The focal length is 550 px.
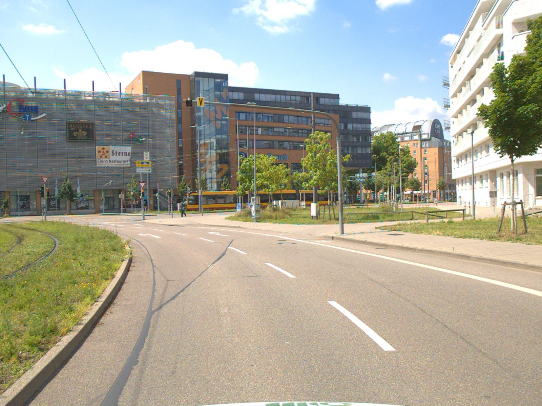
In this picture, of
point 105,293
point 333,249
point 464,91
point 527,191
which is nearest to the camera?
point 105,293

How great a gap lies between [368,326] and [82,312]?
3.77m

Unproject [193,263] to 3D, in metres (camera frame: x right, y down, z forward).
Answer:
(-2.09, 1.57, 14.92)

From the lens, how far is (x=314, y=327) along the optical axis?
696 centimetres

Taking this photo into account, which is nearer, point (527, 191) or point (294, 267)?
point (294, 267)

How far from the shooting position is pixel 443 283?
1046 cm

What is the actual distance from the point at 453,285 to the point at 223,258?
7.65 m

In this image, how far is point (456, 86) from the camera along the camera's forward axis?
7264 cm

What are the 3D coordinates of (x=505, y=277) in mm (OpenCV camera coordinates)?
(4753, 1438, 10999)

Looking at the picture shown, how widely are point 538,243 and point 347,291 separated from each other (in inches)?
357

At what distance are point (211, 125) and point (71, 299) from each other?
51.9ft

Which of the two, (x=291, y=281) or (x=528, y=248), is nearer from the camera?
(x=291, y=281)

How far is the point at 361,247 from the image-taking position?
19.6 metres

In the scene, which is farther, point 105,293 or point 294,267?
point 294,267

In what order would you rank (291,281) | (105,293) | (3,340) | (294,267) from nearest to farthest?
(3,340) → (105,293) → (291,281) → (294,267)

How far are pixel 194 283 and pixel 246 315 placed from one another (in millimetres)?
3554

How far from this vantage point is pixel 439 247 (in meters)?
17.4

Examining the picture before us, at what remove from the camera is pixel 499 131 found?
61.9 ft

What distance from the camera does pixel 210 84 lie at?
23.3 meters

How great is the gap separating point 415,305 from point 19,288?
686 centimetres

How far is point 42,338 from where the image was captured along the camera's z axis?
5.83 metres

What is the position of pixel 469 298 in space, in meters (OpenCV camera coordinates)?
(3.20, 1.47, 8.79)

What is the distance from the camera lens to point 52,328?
638 centimetres
